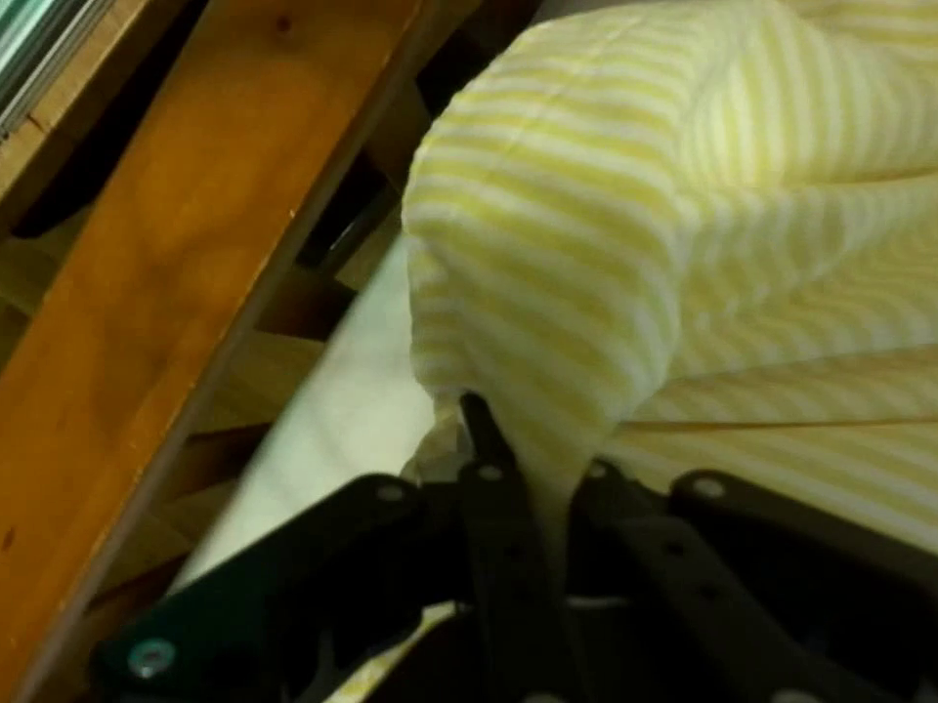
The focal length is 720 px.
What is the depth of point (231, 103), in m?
0.23
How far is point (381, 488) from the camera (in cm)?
12.0
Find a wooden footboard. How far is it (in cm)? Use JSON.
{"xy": [137, 342], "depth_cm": 23.8}
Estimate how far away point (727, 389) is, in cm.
18.1
